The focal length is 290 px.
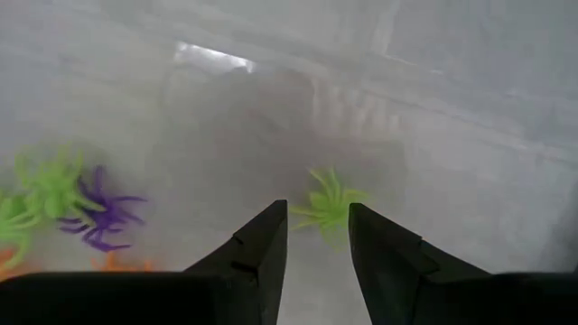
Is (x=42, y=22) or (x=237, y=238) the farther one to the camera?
(x=42, y=22)

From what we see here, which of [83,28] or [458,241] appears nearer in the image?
[83,28]

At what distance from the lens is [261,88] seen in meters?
0.103

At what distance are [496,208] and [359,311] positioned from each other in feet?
0.234

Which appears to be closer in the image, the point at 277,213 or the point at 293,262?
the point at 277,213

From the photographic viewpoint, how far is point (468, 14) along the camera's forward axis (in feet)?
0.338

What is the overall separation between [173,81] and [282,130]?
0.041 m

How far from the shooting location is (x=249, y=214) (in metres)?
0.112

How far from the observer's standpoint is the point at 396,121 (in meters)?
0.108

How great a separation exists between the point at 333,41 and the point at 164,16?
2.27 inches

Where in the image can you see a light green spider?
[327,204]

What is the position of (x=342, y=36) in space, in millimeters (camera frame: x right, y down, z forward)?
(17, -45, 102)

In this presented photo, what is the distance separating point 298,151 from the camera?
108 millimetres

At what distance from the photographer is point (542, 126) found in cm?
11.3

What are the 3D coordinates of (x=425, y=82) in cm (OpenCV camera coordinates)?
(4.8, -3.0, 10.6)

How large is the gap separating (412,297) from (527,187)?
0.092 metres

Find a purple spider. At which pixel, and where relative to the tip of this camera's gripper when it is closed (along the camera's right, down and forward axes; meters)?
[102, 215], offset (-0.082, 0.001, -0.002)

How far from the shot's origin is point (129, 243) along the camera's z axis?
0.360ft

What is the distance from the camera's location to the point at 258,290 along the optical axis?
6.4 centimetres
